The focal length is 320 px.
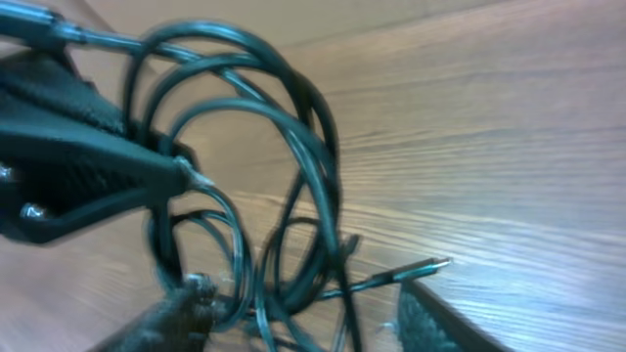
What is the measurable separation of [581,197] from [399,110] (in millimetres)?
241

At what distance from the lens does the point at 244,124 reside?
62.5cm

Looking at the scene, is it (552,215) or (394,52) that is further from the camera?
(394,52)

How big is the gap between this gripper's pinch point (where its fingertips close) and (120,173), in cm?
8.3

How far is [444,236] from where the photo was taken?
347mm

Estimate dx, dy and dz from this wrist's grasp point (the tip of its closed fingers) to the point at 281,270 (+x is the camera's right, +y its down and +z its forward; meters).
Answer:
(-0.038, 0.090, 0.319)

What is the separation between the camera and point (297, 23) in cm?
66.3

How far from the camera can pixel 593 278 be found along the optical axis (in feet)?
0.90

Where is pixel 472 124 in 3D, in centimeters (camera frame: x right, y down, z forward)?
(20.8, -6.4, 40.5)

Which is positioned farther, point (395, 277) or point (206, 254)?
point (206, 254)

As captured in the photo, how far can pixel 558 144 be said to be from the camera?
0.34 m

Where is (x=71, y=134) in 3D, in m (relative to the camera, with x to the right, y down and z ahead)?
(-0.082, -0.014, 0.108)

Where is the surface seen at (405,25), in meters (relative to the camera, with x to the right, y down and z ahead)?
(0.171, -0.268, 0.569)

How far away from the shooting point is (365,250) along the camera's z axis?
1.239 feet

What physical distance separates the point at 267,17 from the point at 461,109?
45.8 cm

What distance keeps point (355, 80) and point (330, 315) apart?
37.9cm

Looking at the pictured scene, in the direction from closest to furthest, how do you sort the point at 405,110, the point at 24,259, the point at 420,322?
the point at 420,322 → the point at 405,110 → the point at 24,259

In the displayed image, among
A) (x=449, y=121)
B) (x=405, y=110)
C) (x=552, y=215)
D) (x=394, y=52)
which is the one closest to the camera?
(x=552, y=215)

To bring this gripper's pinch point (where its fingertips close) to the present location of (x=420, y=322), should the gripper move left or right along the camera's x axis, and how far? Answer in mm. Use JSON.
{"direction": "right", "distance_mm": 27}

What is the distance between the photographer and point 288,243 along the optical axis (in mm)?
432

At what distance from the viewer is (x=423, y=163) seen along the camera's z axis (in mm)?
406

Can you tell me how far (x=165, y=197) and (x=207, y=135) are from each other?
0.57 m

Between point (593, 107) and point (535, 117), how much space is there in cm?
5.4

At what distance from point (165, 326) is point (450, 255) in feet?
1.08

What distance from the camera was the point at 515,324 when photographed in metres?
0.28

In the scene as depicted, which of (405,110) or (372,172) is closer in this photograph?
(372,172)

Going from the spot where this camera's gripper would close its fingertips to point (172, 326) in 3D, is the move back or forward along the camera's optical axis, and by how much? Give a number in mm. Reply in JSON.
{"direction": "back", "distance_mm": 31}
